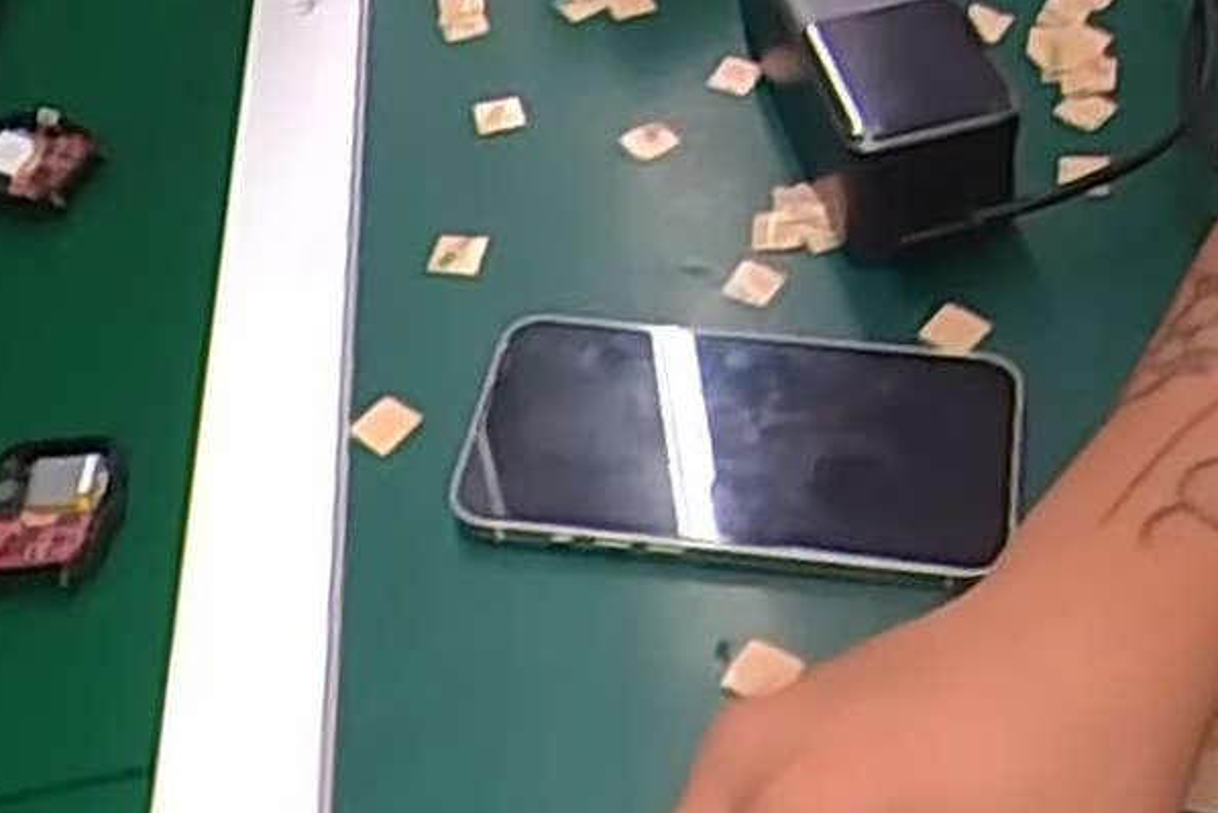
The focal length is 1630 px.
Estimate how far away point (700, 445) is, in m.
0.43
